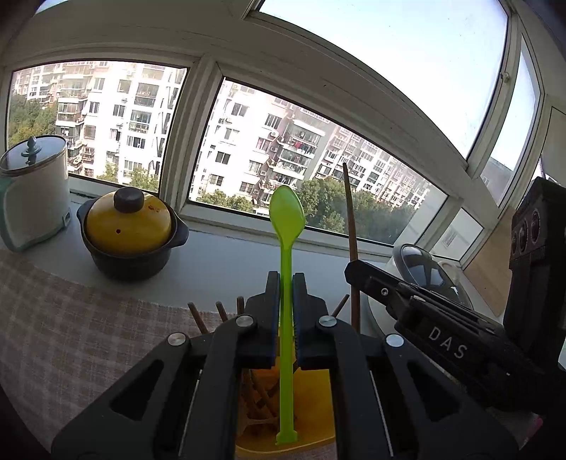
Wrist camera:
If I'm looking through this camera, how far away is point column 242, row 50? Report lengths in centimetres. About 26.2 cm
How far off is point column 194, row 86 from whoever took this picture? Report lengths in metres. About 0.289 m
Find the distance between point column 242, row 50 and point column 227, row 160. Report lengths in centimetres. About 22.9 cm
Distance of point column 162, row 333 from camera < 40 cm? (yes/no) Yes
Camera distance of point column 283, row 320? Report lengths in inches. About 4.2 in
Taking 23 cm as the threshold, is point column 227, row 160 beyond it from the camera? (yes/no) Yes
